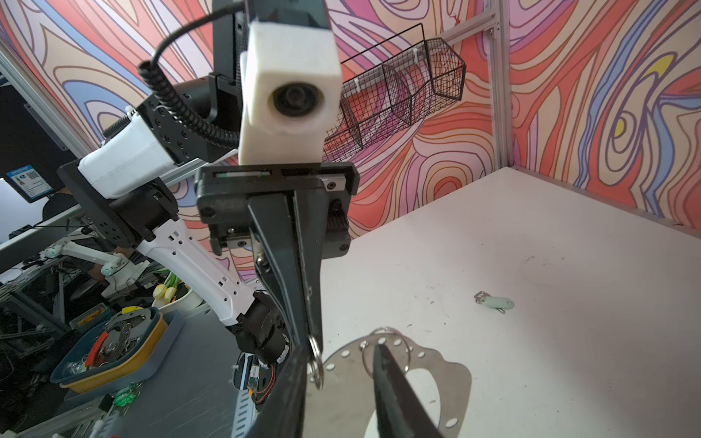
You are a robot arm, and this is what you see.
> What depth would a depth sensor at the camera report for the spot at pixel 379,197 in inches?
30.7 inches
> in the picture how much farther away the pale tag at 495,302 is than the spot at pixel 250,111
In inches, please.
13.1 inches
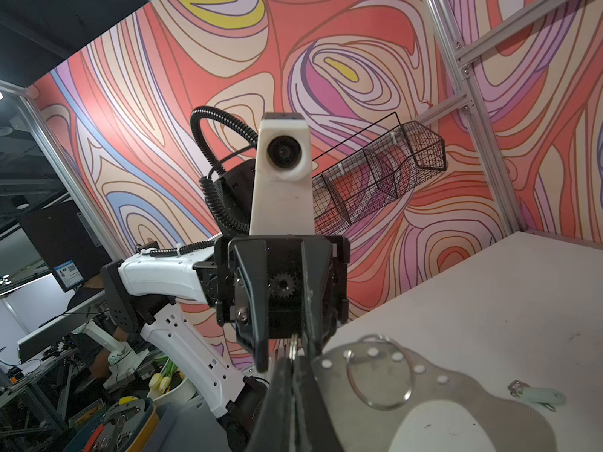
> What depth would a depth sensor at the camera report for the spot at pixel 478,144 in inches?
28.3 inches
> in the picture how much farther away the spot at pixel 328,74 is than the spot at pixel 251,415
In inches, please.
9.8 inches
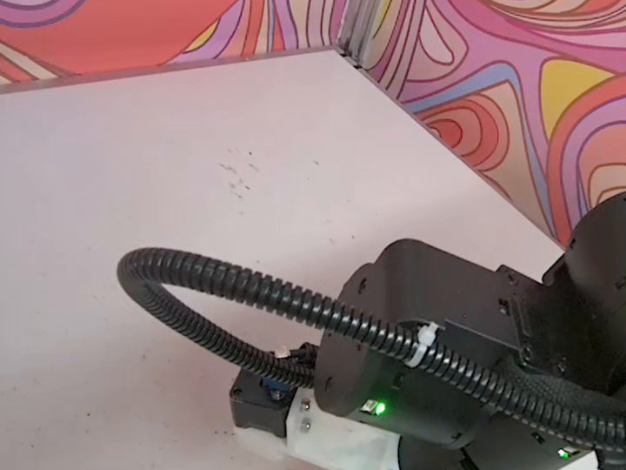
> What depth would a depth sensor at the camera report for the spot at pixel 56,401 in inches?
16.6 inches
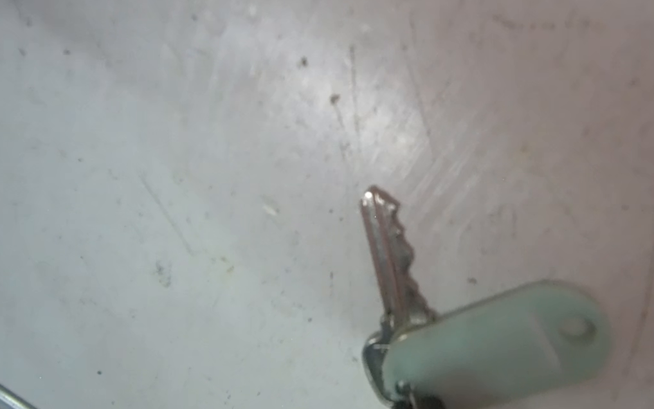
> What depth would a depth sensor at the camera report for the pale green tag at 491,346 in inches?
3.4 inches
